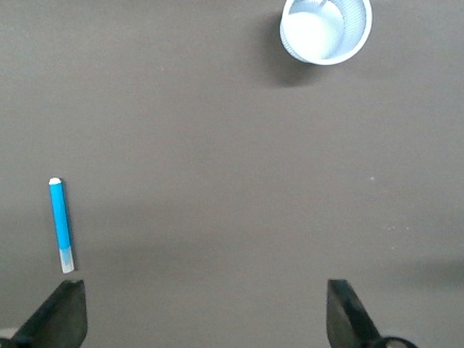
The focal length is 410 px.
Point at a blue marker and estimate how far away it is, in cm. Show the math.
Pixel: (55, 184)
Endpoints: (54, 177), (69, 271)
Apparent span = √((69 − 54)² + (271 − 177)²) = 95 px
Physical span ≈ 13.5 cm
Depth = focal length × physical span ÷ apparent span = 410 × 13.5 ÷ 95 = 58.3 cm
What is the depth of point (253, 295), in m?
0.574
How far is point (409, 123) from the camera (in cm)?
52.9
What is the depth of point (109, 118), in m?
0.536
